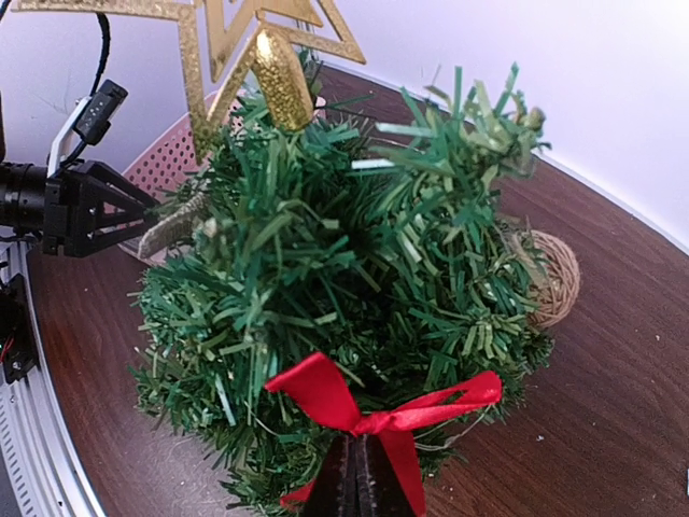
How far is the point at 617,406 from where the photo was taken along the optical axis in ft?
0.880

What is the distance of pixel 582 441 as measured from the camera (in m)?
0.257

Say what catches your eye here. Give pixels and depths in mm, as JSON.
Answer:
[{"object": "red bow", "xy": [323, 389], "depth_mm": 76}]

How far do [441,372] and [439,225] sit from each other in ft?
0.152

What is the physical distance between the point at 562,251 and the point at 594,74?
0.363 m

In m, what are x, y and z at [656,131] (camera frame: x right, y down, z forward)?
(0.389, -0.158, 0.331)

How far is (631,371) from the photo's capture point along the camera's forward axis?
0.935 feet

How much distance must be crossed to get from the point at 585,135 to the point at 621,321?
0.265 m

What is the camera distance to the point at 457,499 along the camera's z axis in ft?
0.812

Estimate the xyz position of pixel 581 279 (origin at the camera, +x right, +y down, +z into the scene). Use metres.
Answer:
(0.262, 0.026, 0.355)

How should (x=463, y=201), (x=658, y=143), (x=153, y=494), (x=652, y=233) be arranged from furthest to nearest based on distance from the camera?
(x=652, y=233) > (x=658, y=143) > (x=153, y=494) > (x=463, y=201)

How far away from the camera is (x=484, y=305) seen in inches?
4.18

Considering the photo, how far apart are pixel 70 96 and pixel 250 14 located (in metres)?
0.625

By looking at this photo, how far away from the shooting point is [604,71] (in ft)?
1.125

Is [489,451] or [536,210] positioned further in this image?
[536,210]

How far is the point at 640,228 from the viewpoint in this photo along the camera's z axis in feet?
1.268

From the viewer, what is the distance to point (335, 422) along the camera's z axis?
8.3 cm

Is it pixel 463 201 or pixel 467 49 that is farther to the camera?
pixel 467 49
